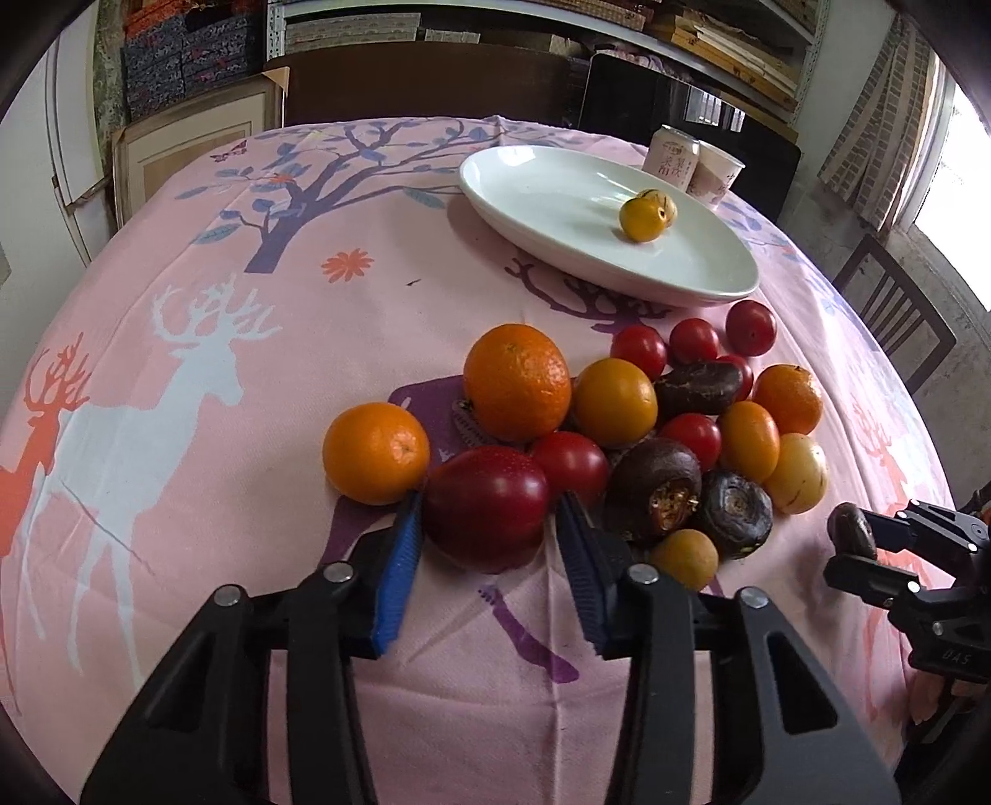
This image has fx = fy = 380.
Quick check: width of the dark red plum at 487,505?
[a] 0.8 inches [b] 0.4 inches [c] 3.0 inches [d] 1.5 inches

[d] 1.5 inches

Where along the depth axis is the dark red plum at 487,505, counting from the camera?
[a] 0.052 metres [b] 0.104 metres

[b] 0.104 metres

